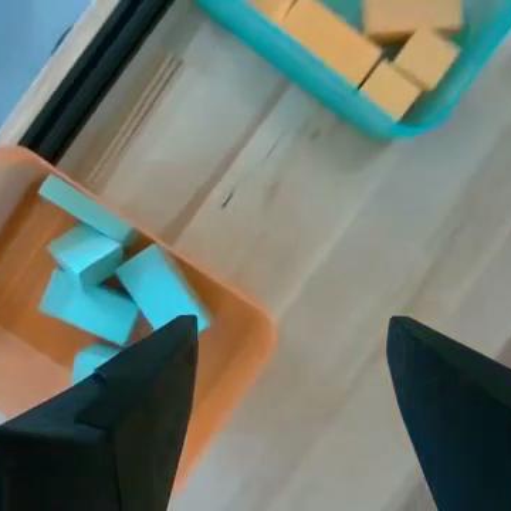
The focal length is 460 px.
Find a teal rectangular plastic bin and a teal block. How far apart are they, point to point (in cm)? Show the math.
Teal rectangular plastic bin: at (327, 84), depth ≈ 26.0 cm
Teal block: at (58, 190), depth ≈ 27.8 cm
Offset in the image plane ≈ 17.0 cm
Depth offset = 27.8 - 26.0 = 1.8 cm
Total distance = sqrt(offset in the image plane^2 + depth offset^2) = sqrt(17.0^2 + 1.8^2) = 17.1 cm
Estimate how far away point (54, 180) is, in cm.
27.6
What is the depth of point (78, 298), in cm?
29.4
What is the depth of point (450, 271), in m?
0.31
